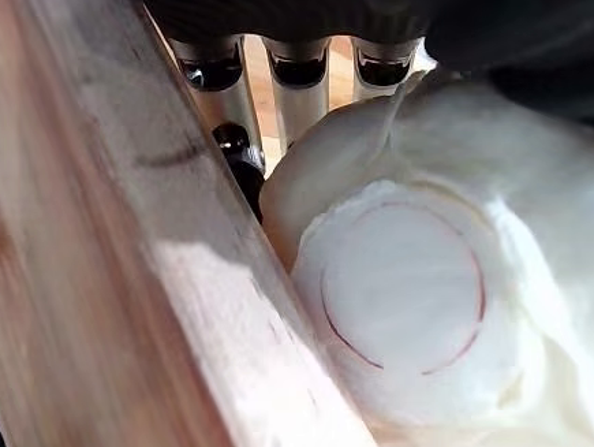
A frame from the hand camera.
the wooden stand located at (134, 339) distance from lens = 6 centimetres.
depth to the cabbage located at (449, 312) = 6 centimetres.
the wooden stand located at (134, 339) / the cabbage located at (449, 312) distance = 5 centimetres.
pixel (377, 208) depth from viewpoint = 6 centimetres.
measured distance pixel (190, 140) to pixel (454, 196) = 4 centimetres.
pixel (398, 294) depth (from camera) = 6 centimetres.
measured distance pixel (398, 294) to pixel (145, 387) = 4 centimetres.
